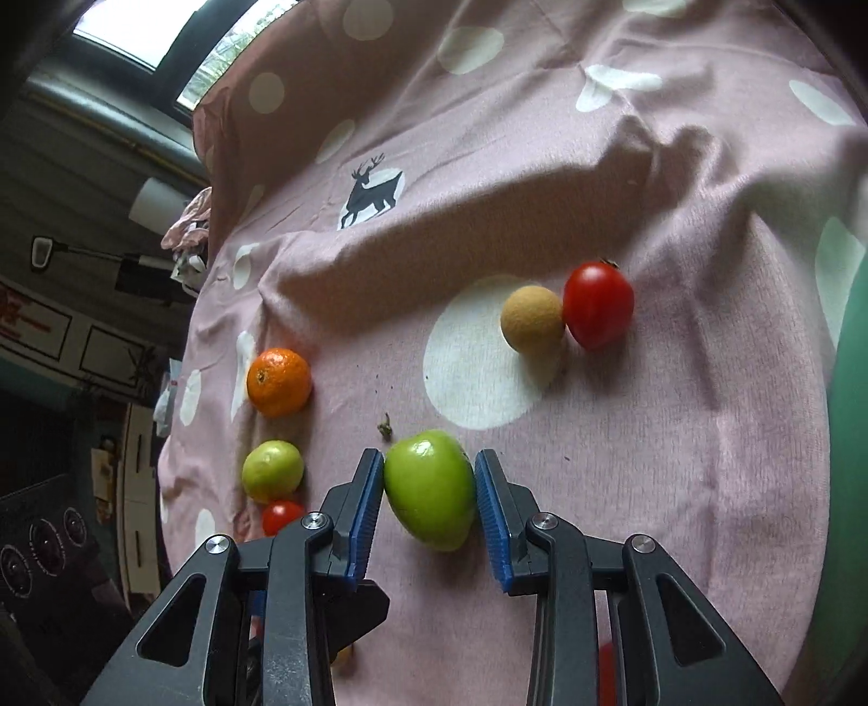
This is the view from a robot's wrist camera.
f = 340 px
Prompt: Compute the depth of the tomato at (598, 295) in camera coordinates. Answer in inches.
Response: Somewhere near 3.9 in.

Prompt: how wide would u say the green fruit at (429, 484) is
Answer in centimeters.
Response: 3.0 cm

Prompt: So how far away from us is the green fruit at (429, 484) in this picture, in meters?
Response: Estimated at 0.103 m.

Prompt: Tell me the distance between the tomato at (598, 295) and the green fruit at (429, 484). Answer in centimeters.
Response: Just about 8.2 cm.

